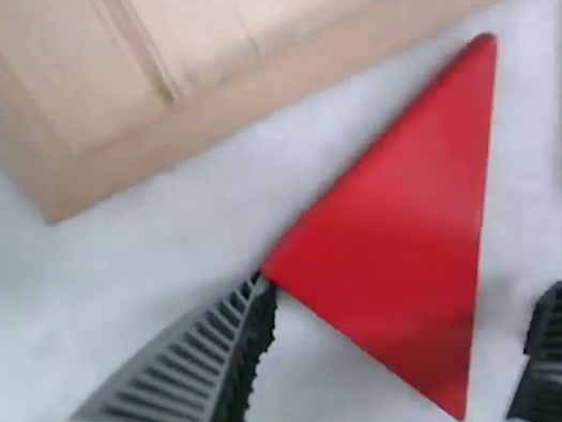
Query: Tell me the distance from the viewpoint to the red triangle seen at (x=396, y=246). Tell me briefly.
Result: About 11.6 cm.
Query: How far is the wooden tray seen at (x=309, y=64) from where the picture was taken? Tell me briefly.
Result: About 9.8 cm from the camera.
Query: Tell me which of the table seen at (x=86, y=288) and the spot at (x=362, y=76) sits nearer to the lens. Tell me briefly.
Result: The spot at (x=362, y=76), it seems.
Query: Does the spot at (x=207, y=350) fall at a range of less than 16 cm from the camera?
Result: Yes
